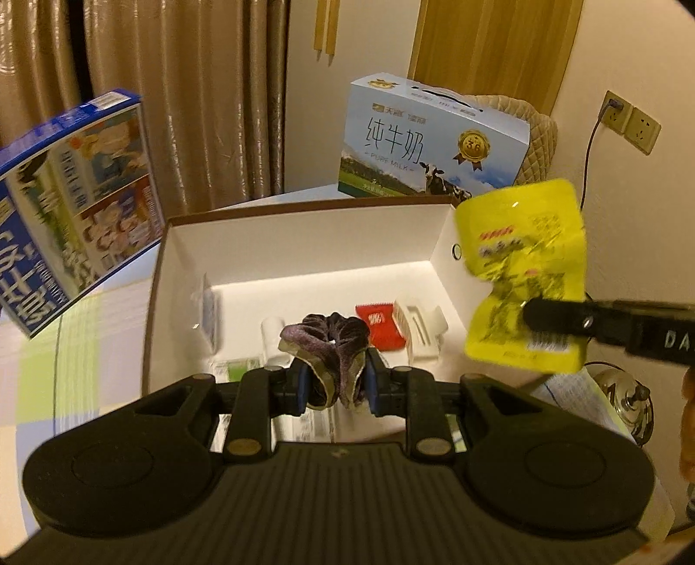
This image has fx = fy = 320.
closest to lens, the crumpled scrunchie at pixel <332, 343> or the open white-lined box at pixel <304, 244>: The crumpled scrunchie
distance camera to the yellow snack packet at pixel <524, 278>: 0.162 m
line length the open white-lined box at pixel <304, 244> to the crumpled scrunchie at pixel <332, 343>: 0.245 m
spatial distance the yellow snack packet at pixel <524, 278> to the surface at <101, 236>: 0.454 m
